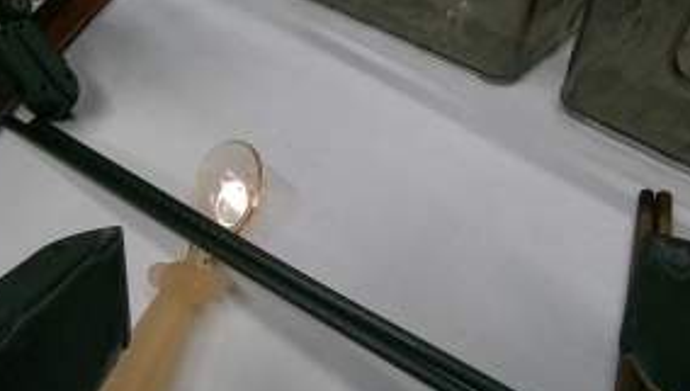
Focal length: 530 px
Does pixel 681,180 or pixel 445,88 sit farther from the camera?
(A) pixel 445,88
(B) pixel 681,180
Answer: A
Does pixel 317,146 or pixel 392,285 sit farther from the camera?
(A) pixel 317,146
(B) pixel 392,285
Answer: A
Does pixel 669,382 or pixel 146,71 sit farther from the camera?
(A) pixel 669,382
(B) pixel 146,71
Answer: B
